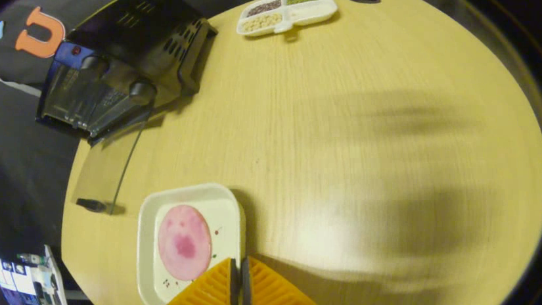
**For this image, determine the depth of the spot at pixel 349,73. (Unit: m)**
0.178 metres

**The spot at pixel 205,23 — depth in m?**
0.309 metres

**Can you estimate how far the spot at pixel 267,68 is from the spot at pixel 152,285 in m?**
0.303 metres

**How much more distant from the viewpoint is the spot at pixel 348,43 than the spot at pixel 377,90 in m?**
0.033 metres

